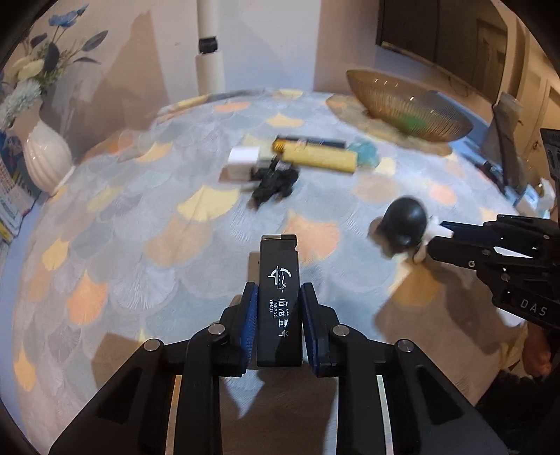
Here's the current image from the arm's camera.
camera to the surface at column 195, row 104 distance pls
(in mm)

About 289 millimeters.

Who's closer to the camera, the surface at column 391, row 337 or the surface at column 436, row 141?

The surface at column 391, row 337.

Compared to the surface at column 267, row 335, how much farther from the lens is the surface at column 134, row 289, in mm?

About 27 millimeters.

What is the true 3D distance from the surface at column 361, row 87 to the surface at column 267, row 335, in mm?

About 348 millimeters.

Give the depth of the surface at column 372, row 379 relative to the camera. (in mm)

About 50 millimeters.

For this image, determine the depth of the surface at column 361, row 87. (in mm)

About 260 millimeters.

